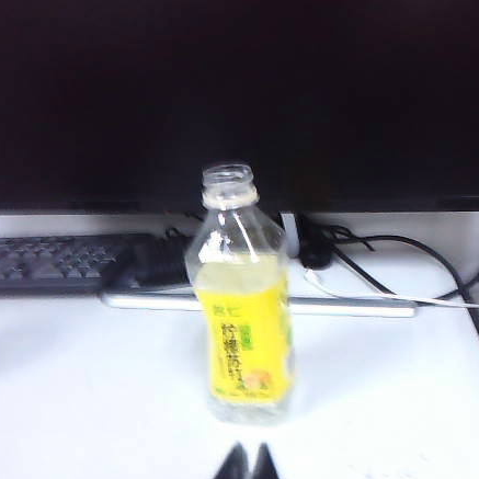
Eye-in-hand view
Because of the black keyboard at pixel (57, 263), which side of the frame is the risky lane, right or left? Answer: Left
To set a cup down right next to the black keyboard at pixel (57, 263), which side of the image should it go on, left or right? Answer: Left
